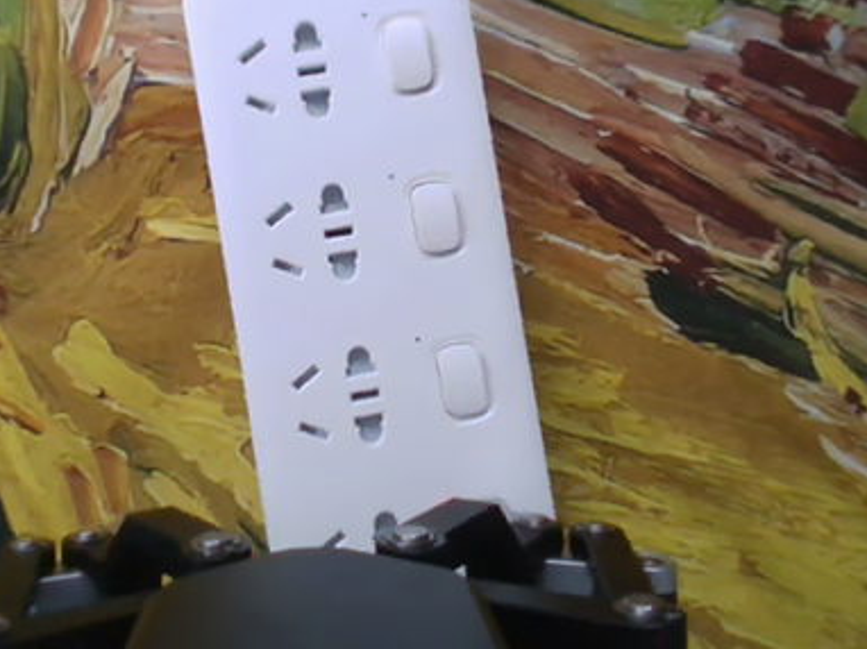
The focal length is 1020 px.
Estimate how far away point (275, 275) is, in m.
0.25
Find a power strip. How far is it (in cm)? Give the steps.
Position in the image: (332, 37)
Edges: (226, 262), (502, 216)
Size in pixels = √((502 − 226)² + (262 − 216)²) = 280 px
Real size ≈ 7.0 cm
Depth = focal length × real size ÷ size in pixels = 1020 × 7.0 ÷ 280 = 25.5 cm
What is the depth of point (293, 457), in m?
0.25
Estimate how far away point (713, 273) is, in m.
0.29
